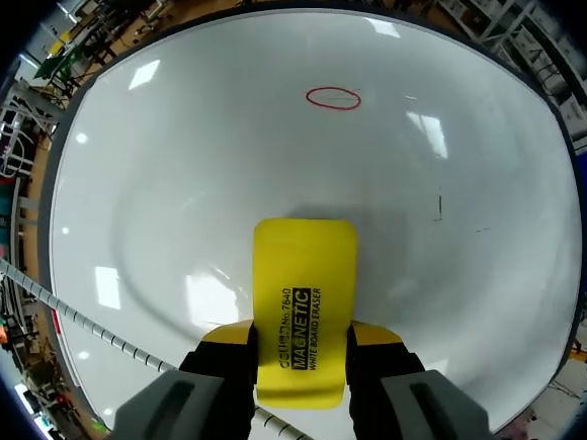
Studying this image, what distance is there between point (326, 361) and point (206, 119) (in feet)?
0.57

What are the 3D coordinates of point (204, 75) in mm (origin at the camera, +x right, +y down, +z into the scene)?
(-81, -132, 148)

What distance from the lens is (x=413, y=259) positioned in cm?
11.9

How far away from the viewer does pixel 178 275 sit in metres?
0.13

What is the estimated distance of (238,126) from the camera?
13.8 centimetres

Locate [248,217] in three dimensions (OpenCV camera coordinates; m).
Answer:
(-0.028, -0.001, 0.129)

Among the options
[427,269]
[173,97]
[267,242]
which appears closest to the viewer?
[267,242]

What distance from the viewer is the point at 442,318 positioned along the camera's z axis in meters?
0.11

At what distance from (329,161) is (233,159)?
6.3cm

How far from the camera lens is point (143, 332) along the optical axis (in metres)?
0.12

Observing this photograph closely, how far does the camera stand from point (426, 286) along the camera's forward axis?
0.12 metres

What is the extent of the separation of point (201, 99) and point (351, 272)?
168 millimetres

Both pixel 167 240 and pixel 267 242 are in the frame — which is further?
pixel 167 240

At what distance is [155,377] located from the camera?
11.7cm

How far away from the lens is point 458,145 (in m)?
0.13

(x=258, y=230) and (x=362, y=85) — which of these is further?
(x=362, y=85)

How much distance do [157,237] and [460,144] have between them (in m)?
0.25
